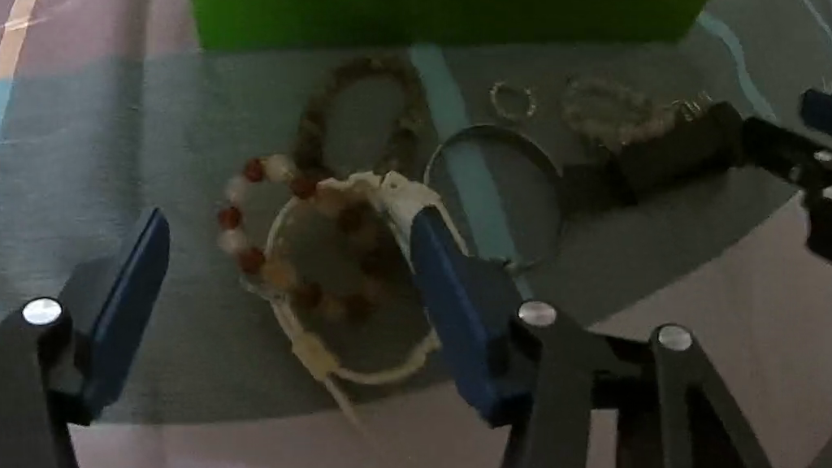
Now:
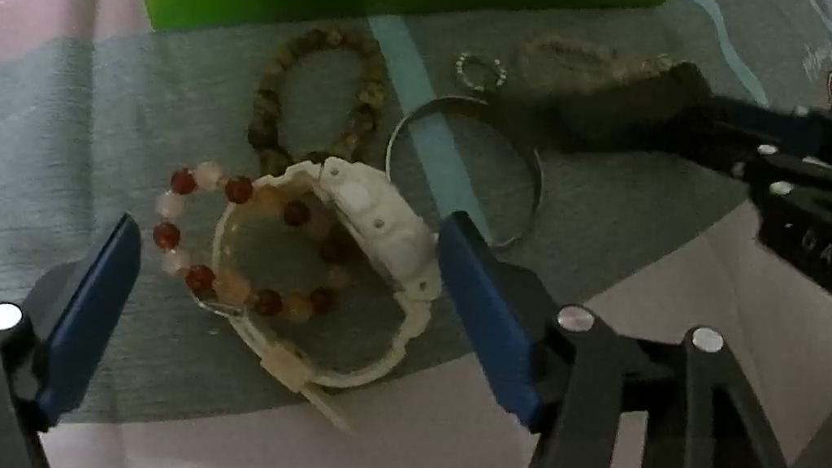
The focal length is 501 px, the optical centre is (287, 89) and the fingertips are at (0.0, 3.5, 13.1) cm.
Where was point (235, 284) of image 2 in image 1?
[281, 273]
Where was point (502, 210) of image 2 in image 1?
[528, 232]
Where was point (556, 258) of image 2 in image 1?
[578, 281]
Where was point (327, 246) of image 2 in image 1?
[369, 257]
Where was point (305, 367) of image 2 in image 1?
[331, 359]
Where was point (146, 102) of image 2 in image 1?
[194, 121]
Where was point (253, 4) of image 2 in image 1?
[299, 30]
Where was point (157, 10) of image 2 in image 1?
[206, 32]
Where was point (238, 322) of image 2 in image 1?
[278, 307]
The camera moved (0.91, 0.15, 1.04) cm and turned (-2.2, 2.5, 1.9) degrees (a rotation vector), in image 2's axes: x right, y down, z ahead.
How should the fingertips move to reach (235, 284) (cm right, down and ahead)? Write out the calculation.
In image 1: (281, 273)
Lens distortion: too large to triangulate
Estimated depth ≈ 12.9 cm
Right of the camera ≈ -1.4 cm
Down from the camera ≈ 5.3 cm
From the fingertips = (right, down, depth) − fingertips = (-1.4, 5.3, 12.9) − (0.0, 3.5, 13.1) = (-1.4, 1.8, -0.2) cm
Between the fingers? maybe
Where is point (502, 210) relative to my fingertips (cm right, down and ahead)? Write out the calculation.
In image 1: (528, 232)
Lens distortion: too large to triangulate
Estimated depth ≈ 16.2 cm
Right of the camera ≈ 7.6 cm
Down from the camera ≈ 4.3 cm
From the fingertips = (right, down, depth) − fingertips = (7.6, 4.3, 16.2) − (0.0, 3.5, 13.1) = (7.6, 0.8, 3.1) cm
Between the fingers? no
